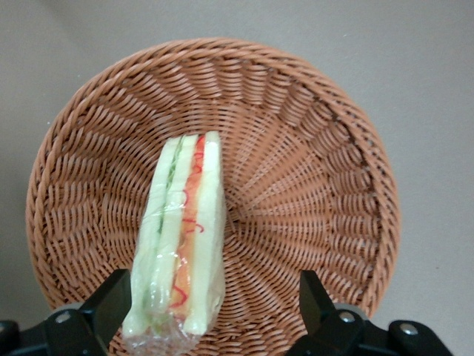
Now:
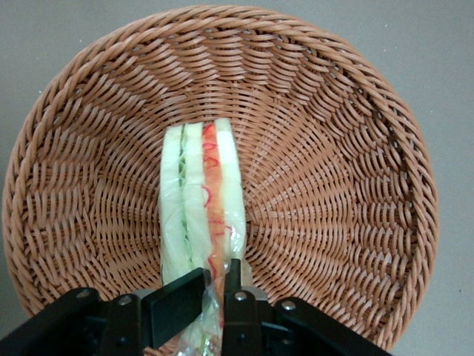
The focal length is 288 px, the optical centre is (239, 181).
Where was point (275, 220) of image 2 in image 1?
[260, 217]
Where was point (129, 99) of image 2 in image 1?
[124, 123]
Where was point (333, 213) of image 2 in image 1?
[311, 206]
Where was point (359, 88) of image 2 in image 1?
[318, 97]
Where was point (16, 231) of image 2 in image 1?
[39, 244]
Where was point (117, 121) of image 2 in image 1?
[115, 142]
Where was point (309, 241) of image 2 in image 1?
[291, 233]
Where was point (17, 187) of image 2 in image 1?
[36, 207]
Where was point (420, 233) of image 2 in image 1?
[383, 219]
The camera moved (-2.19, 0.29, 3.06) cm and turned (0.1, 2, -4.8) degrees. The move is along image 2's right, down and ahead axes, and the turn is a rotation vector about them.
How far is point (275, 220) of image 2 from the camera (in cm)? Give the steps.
Same point in image 1: (260, 217)
Lens distortion: small
Corrected for the turn = (260, 217) rotated by (-0.1, -2, 4.8) degrees = (247, 219)
Disparity in x = 247 − 275 = -28 px
Pixels from centre = 247 − 239 = 8 px
Depth = (focal length × move right − pixels from centre × move ahead) ÷ disparity = (288 × (-2.19) − 8 × 3.06) ÷ (-28) = (-630.72 − 24.48) ÷ (-28) = -655.2 ÷ (-28) = 23.4 cm
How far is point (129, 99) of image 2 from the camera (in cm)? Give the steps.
Same point in image 1: (124, 123)
Lens distortion: small
Corrected for the turn = (124, 123) rotated by (-0.1, -2, 4.8) degrees = (118, 113)
Disparity in y = 113 − 99 = 14 px
Pixels from centre = 113 − 181 = -68 px
Depth = (focal length × move down − pixels from centre × move ahead) ÷ disparity = (288 × 0.29 − (-68) × 3.06) ÷ 14 = (83.52 − (-208.08)) ÷ 14 = 291.6 ÷ 14 = 20.8 cm
